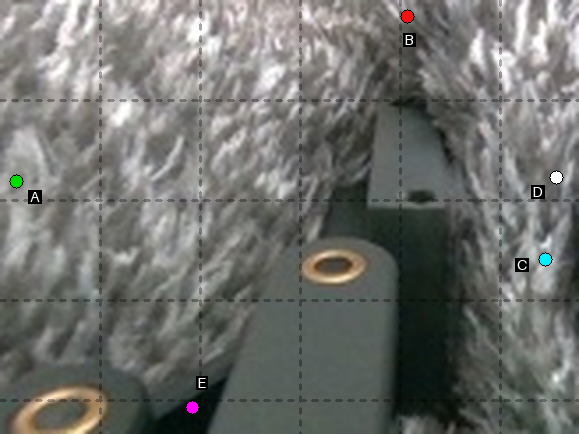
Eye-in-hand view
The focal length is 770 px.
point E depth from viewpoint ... 77 mm.
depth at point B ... 98 mm.
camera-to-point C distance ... 82 mm.
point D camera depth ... 85 mm.
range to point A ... 88 mm.
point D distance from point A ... 59 mm.
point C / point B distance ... 37 mm.
